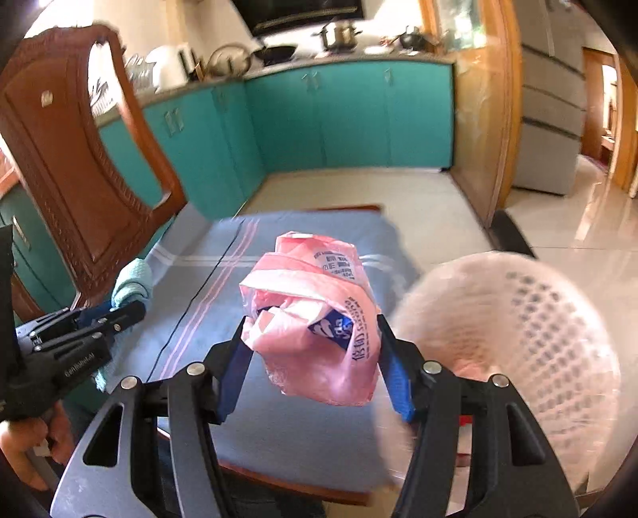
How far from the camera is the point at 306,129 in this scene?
4.588 feet

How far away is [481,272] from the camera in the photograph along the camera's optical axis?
0.727 ft

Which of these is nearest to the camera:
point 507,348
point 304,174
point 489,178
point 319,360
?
point 319,360

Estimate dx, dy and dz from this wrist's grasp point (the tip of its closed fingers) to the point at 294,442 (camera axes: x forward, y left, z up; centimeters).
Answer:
(3.5, 2.0, -11.8)

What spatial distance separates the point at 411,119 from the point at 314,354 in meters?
1.552

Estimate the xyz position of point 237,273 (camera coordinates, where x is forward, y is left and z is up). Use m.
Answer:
(0.347, 0.115, -0.021)

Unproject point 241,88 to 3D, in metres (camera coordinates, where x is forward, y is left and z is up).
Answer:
(1.186, 0.459, 1.047)

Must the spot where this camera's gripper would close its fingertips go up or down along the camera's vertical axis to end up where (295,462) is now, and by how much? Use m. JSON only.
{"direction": "down", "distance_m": 0.130}

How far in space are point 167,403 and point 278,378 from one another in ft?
0.180

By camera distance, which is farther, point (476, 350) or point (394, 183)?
point (394, 183)

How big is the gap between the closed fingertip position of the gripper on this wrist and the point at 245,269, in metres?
0.246

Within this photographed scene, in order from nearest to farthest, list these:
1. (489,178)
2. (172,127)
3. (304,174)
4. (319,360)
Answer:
(319,360) < (172,127) < (489,178) < (304,174)

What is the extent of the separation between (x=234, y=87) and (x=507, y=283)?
5.038 ft

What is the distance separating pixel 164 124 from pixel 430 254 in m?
1.177

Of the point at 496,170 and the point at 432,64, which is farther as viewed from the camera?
the point at 432,64

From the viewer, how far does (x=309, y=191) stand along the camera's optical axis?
4.761ft

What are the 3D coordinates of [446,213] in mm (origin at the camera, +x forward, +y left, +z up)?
(1108, -659, 232)

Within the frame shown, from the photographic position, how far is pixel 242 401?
20.0cm

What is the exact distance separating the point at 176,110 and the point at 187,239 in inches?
28.00

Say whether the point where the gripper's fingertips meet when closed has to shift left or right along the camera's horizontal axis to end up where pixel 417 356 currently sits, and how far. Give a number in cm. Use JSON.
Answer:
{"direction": "right", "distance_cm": 3.7}

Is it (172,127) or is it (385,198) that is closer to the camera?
(172,127)

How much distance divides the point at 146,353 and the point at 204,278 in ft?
0.487

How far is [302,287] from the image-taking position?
10.1cm

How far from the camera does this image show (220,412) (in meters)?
0.061

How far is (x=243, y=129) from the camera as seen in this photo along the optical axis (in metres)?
1.292

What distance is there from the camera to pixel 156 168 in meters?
0.395

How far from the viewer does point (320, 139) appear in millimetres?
1431
